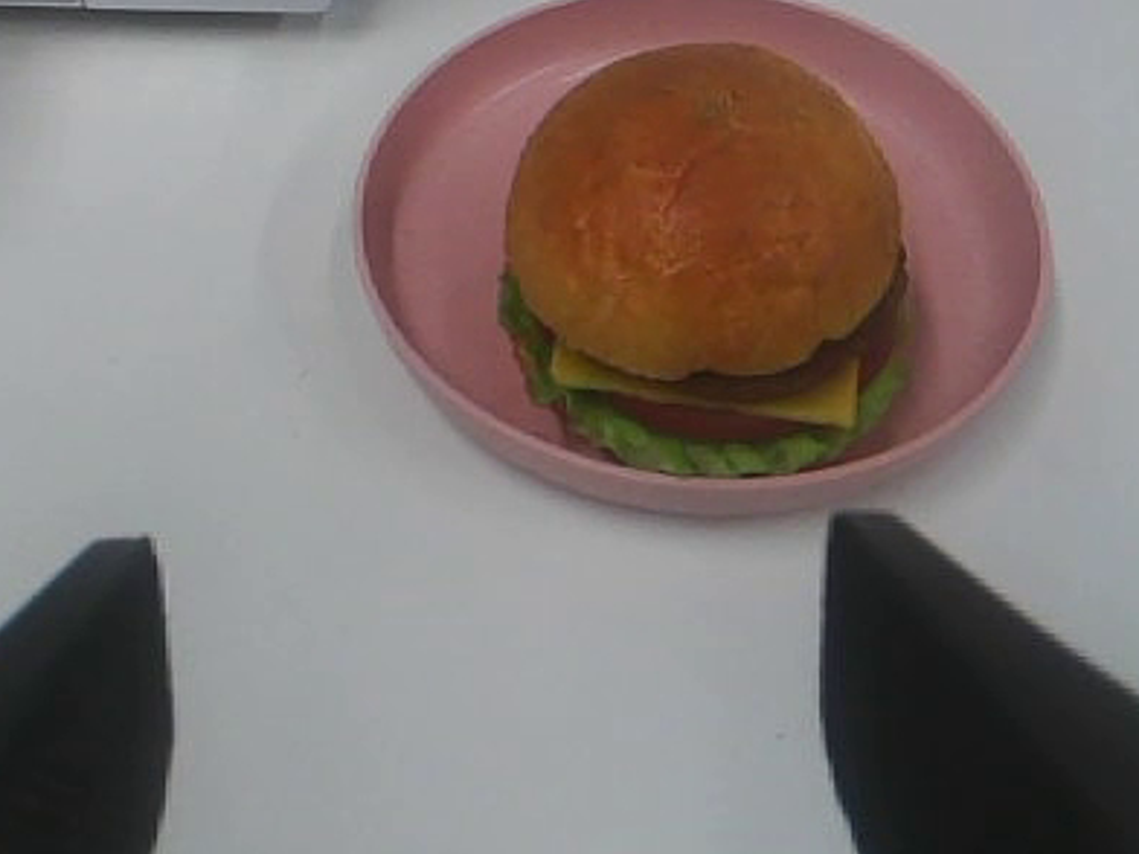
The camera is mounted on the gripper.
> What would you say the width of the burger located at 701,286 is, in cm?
10cm.
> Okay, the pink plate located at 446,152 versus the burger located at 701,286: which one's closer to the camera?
The burger.
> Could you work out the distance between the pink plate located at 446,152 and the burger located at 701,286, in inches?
6in.
